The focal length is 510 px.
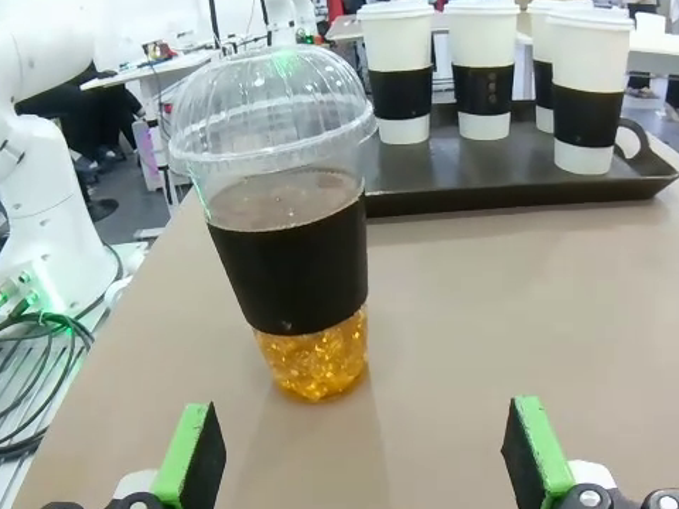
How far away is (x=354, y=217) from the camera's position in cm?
22.5

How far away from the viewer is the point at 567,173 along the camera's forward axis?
0.486 m

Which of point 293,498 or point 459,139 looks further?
point 459,139

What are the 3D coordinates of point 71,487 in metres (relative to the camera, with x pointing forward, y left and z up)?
(0.231, 0.147, -0.124)

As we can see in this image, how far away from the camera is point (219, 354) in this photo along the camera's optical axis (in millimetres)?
318

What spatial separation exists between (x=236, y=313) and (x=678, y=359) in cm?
29.3

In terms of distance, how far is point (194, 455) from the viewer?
10.6 centimetres

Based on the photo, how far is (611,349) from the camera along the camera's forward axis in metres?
0.273

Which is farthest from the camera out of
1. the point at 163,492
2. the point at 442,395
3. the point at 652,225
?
the point at 652,225

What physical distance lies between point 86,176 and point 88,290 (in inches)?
94.13

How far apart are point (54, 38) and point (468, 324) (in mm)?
564

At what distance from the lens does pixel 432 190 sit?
427 millimetres

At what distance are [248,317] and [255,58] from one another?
124 mm

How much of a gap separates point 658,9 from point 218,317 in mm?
5031

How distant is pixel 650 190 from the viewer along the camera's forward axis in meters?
0.418

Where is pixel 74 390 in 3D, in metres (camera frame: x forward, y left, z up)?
(0.298, 0.176, -0.088)

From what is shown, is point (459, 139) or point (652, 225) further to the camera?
point (459, 139)

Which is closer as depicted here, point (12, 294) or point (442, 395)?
point (442, 395)

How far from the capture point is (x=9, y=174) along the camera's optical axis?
0.532 metres

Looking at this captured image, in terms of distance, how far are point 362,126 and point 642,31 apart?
6.979 feet

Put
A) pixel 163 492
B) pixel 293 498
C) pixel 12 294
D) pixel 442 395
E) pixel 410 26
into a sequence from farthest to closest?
pixel 12 294, pixel 410 26, pixel 442 395, pixel 293 498, pixel 163 492

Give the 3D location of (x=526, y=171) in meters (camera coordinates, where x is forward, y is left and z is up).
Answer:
(0.500, -0.193, 0.086)

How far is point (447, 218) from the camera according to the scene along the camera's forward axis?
0.441 m
